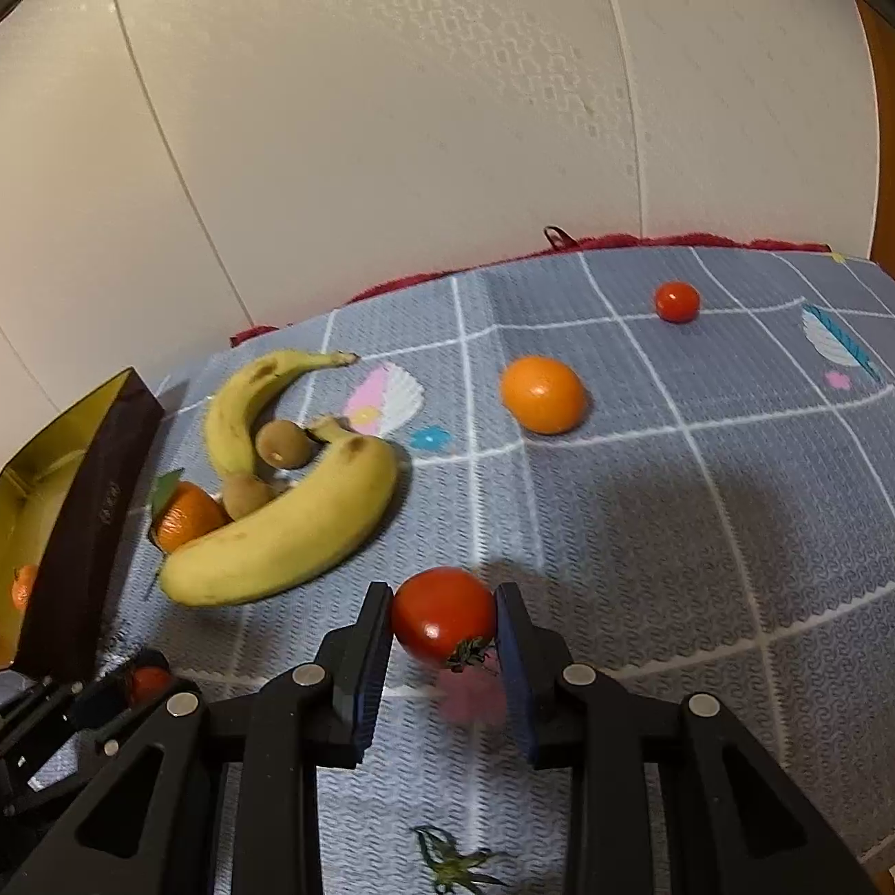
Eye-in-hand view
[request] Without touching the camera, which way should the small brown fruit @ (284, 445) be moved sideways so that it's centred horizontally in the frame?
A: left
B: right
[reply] B
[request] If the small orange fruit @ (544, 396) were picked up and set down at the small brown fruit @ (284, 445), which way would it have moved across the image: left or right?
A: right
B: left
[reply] B
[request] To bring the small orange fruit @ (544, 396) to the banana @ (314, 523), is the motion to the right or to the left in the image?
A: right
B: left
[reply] B
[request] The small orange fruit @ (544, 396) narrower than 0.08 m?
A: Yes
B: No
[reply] A
